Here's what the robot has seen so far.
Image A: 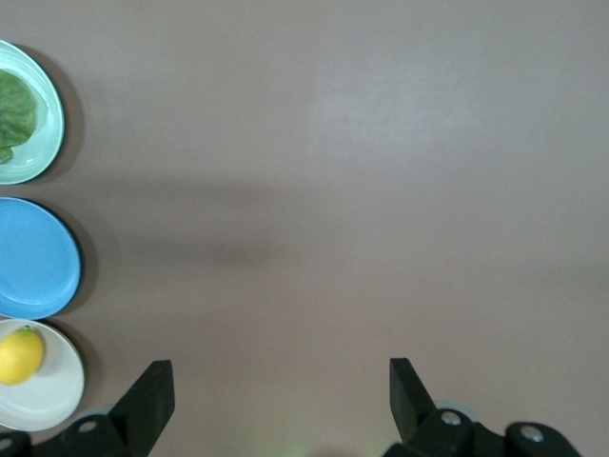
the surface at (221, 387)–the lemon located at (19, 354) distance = 31.4 centimetres
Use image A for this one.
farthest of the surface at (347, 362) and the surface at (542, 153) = the surface at (347, 362)
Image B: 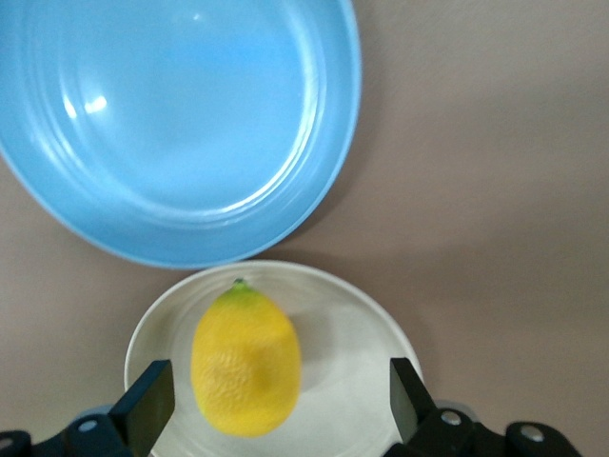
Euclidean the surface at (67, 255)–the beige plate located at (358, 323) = 20.5 centimetres
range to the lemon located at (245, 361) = 20.0 centimetres
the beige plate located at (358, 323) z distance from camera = 23.2 centimetres
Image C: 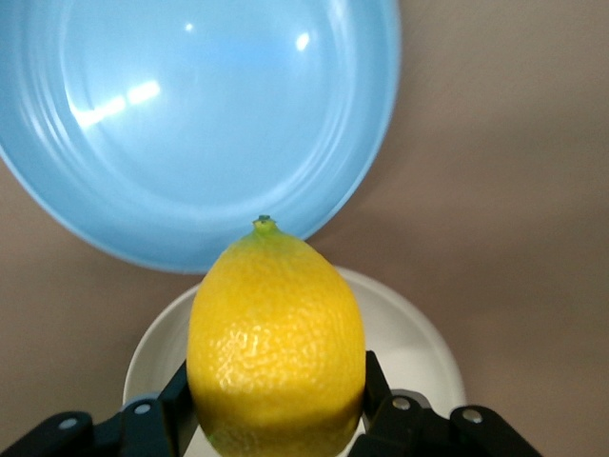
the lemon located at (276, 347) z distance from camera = 11.0 centimetres
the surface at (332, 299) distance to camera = 12.3 centimetres
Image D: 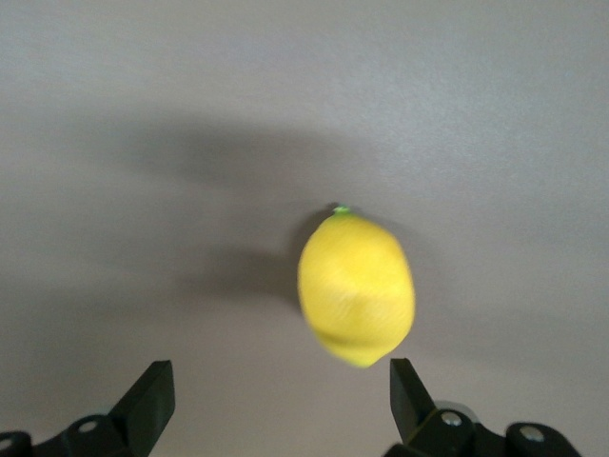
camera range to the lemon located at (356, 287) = 18.0 centimetres
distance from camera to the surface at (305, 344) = 23.8 centimetres
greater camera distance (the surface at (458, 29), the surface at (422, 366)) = the surface at (422, 366)
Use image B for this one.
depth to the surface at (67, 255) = 25.5 centimetres
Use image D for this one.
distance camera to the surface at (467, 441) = 9.5 centimetres
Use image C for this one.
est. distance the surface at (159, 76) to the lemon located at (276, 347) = 15.4 centimetres
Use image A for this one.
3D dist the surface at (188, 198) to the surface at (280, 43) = 25.7 centimetres
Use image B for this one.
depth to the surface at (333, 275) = 23.7 centimetres
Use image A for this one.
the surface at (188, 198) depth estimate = 55.4 centimetres
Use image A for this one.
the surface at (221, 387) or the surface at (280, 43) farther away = the surface at (221, 387)
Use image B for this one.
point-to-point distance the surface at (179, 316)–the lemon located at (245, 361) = 6.8 centimetres
